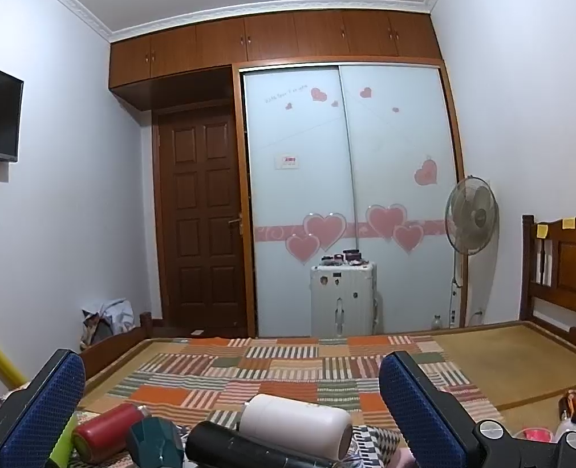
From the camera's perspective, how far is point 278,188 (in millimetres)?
2319

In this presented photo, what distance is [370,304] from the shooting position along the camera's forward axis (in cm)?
189.5

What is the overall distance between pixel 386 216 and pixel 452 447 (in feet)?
7.50

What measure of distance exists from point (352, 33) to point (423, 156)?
1003 mm

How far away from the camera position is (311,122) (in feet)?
7.53

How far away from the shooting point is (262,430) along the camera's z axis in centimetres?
37.7

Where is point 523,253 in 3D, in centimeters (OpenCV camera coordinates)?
(118.0, 7.4, 146.2)

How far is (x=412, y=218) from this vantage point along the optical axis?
225.6cm

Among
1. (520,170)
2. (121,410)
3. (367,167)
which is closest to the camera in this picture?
(121,410)

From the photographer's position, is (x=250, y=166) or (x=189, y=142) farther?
(x=189, y=142)

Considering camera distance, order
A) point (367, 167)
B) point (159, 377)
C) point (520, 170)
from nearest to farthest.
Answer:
1. point (159, 377)
2. point (520, 170)
3. point (367, 167)

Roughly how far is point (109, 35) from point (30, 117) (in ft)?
4.06

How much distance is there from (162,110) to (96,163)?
1.01 metres

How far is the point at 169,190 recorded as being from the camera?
2928 mm

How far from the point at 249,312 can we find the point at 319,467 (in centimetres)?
204.1

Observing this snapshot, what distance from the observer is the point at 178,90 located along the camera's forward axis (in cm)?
257.7

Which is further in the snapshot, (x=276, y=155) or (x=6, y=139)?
(x=276, y=155)

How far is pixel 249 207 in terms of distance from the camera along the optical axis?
231.0 cm

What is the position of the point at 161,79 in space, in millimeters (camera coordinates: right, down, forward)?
(-902, -1175, 2337)

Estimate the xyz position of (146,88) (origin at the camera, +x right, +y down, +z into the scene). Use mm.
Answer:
(-1058, -1163, 2428)

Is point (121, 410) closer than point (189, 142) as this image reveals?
Yes

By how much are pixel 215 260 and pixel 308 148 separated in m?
1.24

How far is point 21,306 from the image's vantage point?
4.346ft
